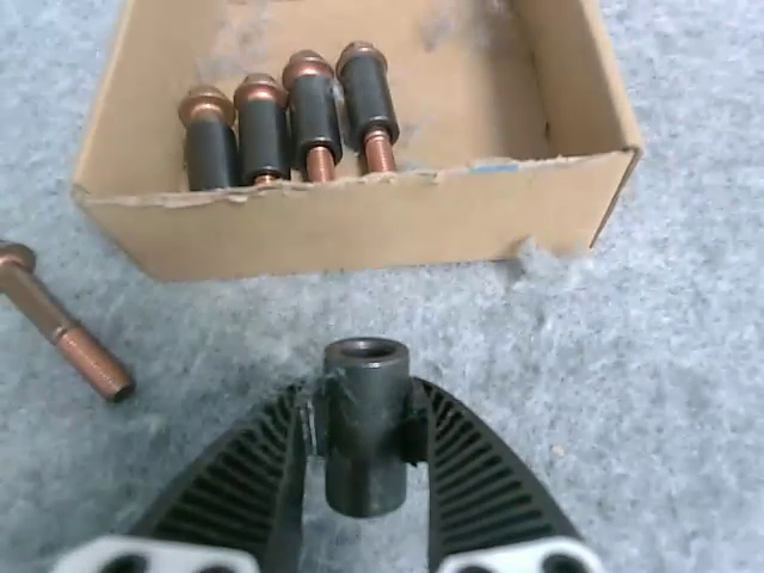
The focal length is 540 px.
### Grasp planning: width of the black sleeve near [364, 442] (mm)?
Close to 16 millimetres.

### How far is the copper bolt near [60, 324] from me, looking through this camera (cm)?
The copper bolt near [60, 324] sits about 16.8 centimetres away.

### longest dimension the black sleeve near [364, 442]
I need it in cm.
Looks like 3.7 centimetres.

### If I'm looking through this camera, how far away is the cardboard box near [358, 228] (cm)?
Close to 15.6 centimetres.

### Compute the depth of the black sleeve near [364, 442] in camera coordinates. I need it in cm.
Depth: 10.9 centimetres.

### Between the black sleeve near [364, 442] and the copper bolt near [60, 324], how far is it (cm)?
Somewhere around 11.6 centimetres.

